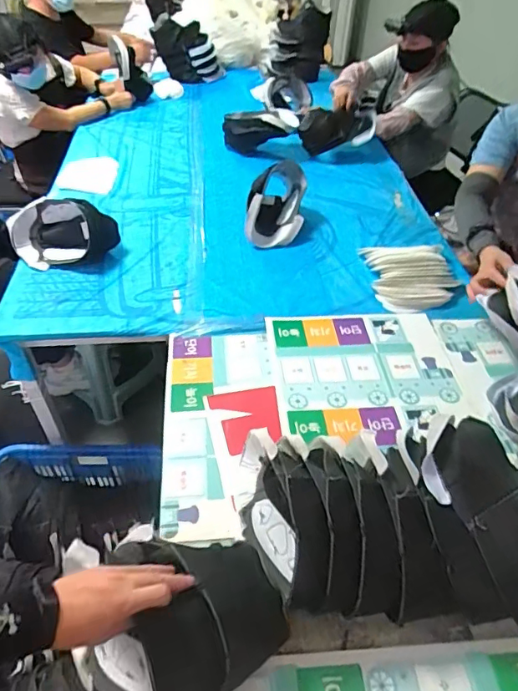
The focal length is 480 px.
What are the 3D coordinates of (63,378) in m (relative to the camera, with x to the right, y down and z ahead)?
(-0.704, 0.119, 1.721)

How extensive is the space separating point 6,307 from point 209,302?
0.49m

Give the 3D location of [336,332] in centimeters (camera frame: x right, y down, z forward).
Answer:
(17.9, -3.2, 113.2)

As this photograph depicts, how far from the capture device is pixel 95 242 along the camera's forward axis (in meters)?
1.31

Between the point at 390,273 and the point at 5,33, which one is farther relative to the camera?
the point at 5,33

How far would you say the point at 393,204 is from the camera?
157.6 centimetres

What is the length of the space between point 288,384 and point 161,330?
332mm

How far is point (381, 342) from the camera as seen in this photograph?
3.658 ft

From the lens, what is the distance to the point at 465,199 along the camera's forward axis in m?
1.46

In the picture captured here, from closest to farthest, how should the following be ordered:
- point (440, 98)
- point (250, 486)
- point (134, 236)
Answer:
point (250, 486), point (134, 236), point (440, 98)

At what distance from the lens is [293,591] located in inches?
26.02

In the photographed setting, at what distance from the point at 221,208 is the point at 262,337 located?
62.2 centimetres

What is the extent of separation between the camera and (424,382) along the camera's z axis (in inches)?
41.00

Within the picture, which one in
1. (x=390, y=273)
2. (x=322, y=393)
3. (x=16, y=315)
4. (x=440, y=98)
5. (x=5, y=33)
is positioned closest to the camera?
(x=322, y=393)

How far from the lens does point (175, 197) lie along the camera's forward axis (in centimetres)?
157.4

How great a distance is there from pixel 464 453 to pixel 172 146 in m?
1.63

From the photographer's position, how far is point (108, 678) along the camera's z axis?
63.7 centimetres

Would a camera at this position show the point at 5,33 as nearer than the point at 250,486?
No

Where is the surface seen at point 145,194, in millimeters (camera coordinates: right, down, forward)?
(-379, -507, 1591)

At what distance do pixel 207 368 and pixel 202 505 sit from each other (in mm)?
311

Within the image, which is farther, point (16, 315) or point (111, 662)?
point (16, 315)

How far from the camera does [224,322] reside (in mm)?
1150

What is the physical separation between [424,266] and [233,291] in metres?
0.50
